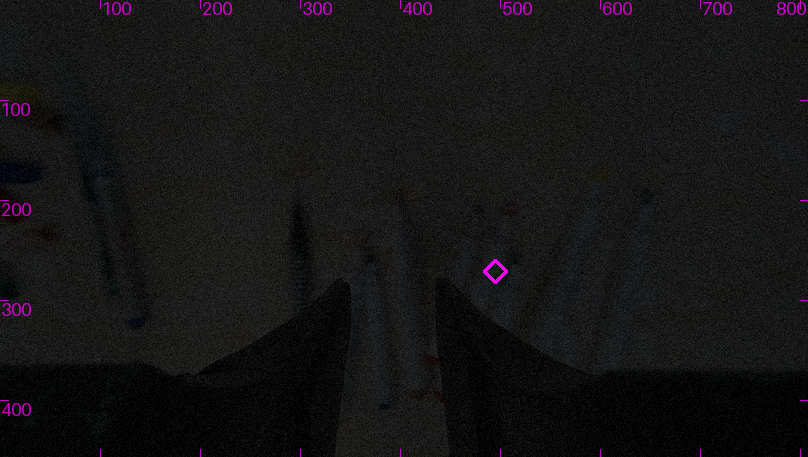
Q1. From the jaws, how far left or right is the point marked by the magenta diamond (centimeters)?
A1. right by 5.1 cm

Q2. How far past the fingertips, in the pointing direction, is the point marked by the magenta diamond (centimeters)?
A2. ~3.9 cm

